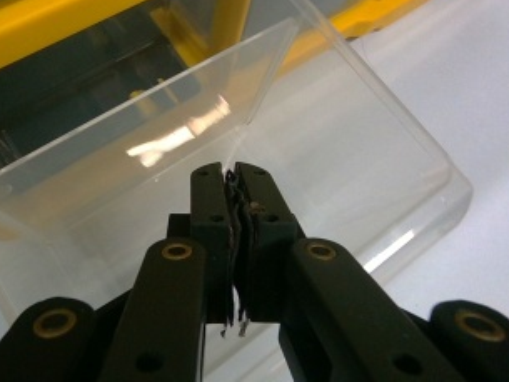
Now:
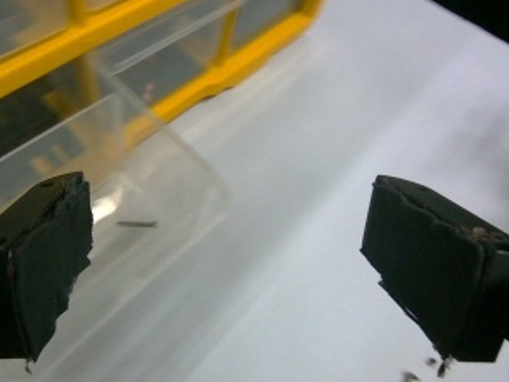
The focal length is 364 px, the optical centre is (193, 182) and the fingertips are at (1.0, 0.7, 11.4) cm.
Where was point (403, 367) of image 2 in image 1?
out of view
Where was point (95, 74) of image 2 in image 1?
out of view
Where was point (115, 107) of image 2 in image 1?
[286, 37]
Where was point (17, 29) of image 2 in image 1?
out of view
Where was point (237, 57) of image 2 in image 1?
out of view
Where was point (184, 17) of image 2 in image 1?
out of view
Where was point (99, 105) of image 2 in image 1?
[265, 36]
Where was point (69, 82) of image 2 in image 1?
out of view
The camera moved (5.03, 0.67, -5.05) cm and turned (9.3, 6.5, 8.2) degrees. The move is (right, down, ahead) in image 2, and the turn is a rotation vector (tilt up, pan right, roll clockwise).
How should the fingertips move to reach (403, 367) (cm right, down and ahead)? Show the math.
Same point in image 1: out of view, so can't triangulate
Estimated depth ≈ 22.7 cm
Right of the camera ≈ 13.3 cm
Down from the camera ≈ 11.7 cm
Offset = (right, down, depth) - fingertips = (13.3, 11.7, 22.7) - (1.0, 0.7, 11.4) = (12.3, 11.0, 11.3) cm
Between the fingers? no
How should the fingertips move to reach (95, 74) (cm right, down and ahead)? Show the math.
Same point in image 1: out of view, so can't triangulate
Estimated depth ≈ 18.5 cm
Right of the camera = (x - centre x) · depth / focal length = (95 - 193) · 18.5 / 364 = -5.0 cm
Down from the camera = (y - centre y) · depth / focal length = (74 - 182) · 18.5 / 364 = -5.5 cm
Offset = (right, down, depth) - fingertips = (-5.0, -5.5, 18.5) - (1.0, 0.7, 11.4) = (-6.0, -6.2, 7.1) cm
Between the fingers? no
